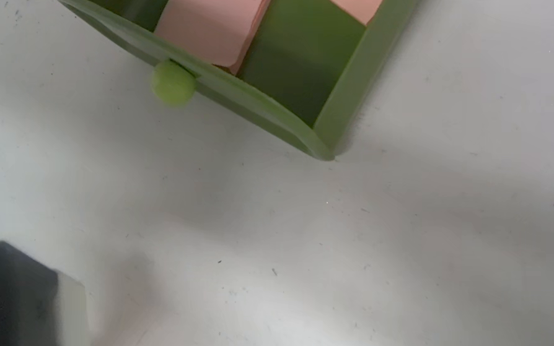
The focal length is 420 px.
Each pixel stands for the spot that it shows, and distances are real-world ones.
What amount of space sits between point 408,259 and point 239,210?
0.316 ft

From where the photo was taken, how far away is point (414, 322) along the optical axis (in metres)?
0.19

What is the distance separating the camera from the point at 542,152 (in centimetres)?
18.6

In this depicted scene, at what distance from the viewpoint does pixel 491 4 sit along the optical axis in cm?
21.5

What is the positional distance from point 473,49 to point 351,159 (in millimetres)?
84

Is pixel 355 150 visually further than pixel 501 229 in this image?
Yes

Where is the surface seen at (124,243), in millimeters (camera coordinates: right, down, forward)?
(-92, 40, 266)

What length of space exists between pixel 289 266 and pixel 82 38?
0.806 ft

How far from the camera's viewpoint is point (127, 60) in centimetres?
31.1

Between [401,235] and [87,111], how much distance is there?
0.24 meters

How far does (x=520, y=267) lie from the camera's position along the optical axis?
0.583ft

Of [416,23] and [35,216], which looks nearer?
[416,23]

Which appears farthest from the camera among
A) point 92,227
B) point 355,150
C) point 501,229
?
point 92,227

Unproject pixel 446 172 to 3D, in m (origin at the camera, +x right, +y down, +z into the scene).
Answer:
(0.085, 0.000, 0.201)

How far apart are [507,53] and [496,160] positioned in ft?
0.18

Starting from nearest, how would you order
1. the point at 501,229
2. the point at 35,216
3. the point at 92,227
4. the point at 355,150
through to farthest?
1. the point at 501,229
2. the point at 355,150
3. the point at 92,227
4. the point at 35,216

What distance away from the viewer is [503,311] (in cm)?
17.6

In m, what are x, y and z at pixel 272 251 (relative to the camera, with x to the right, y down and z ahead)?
(-0.001, 0.039, 0.226)

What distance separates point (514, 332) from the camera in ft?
0.57

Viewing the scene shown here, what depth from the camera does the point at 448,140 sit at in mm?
205

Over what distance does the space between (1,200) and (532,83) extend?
0.35m

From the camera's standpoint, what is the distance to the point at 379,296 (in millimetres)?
198
